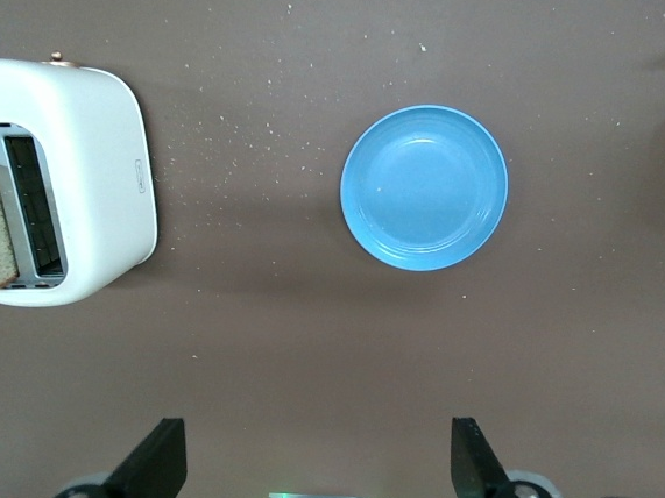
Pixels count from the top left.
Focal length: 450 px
Query: I need the actual distance from the toaster seen at (x=89, y=170) to the blue plate seen at (x=424, y=187), not the on-screen one.
Result: 35.8 cm
Query: In this picture, how far from the camera is pixel (x=256, y=222)?
Result: 57.6 cm
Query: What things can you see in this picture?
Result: A white toaster with a slice of bread in it, a blue plate, some scattered crumbs or specks, and the dark gripper fingers at the bottom edge.
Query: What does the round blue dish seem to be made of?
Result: It seems to be made of smooth, shiny plastic.
Query: What depth does the camera see pixel (x=183, y=119) at?
Result: 54.0 cm
Query: For this image, determine the depth of the toaster seen at (x=89, y=170).
Result: 41.8 cm
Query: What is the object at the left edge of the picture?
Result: It is a white toaster, partly cut off by the edge of the picture.
